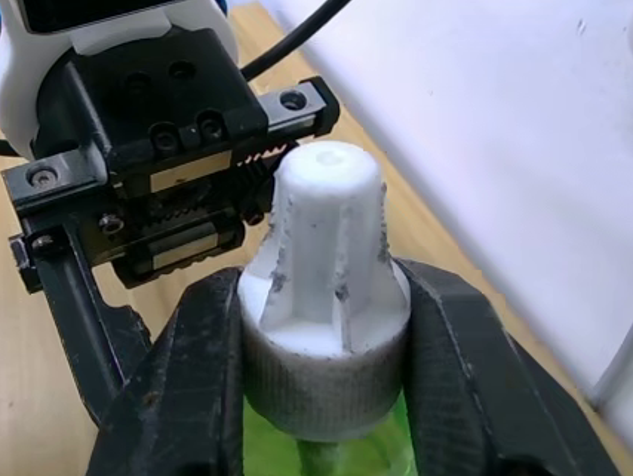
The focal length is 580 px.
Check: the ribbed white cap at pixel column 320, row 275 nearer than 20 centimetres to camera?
yes
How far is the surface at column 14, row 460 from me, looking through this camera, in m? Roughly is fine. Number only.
0.29
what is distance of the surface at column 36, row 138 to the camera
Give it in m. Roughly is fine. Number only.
0.14
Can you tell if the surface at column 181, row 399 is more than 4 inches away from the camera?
no
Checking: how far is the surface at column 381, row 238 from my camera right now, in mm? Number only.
81
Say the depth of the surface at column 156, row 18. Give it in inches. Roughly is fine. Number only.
5
